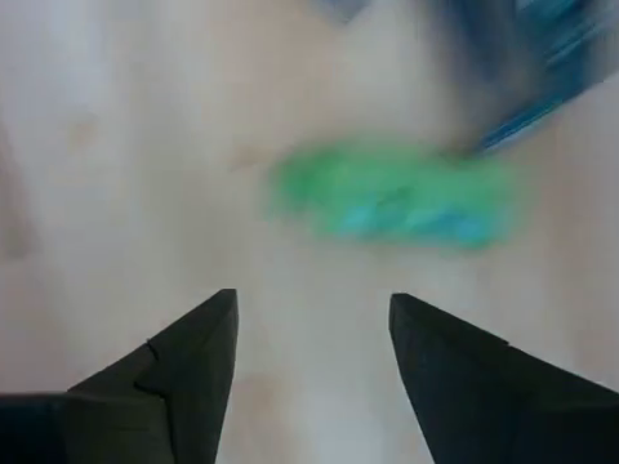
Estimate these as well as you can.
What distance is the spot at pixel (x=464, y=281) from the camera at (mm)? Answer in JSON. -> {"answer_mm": 207}
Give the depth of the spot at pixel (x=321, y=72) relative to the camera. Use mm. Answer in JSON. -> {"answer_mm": 182}
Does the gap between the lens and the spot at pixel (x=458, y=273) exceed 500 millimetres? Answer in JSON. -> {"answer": false}
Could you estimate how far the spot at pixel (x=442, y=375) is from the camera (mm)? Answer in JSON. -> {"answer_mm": 81}
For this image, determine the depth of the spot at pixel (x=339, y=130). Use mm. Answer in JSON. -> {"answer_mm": 186}
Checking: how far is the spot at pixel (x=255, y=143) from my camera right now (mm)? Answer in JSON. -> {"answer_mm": 180}
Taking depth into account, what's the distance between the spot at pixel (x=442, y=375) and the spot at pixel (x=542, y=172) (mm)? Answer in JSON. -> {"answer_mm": 163}
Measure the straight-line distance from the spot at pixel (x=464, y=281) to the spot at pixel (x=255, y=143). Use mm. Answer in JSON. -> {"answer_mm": 119}
